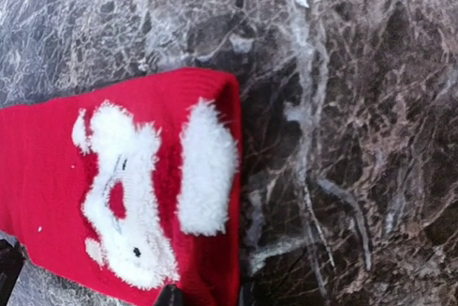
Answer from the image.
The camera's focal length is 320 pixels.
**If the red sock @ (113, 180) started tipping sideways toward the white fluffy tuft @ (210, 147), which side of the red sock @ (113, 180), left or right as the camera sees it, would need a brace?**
right

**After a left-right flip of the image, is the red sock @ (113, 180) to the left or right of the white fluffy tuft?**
right

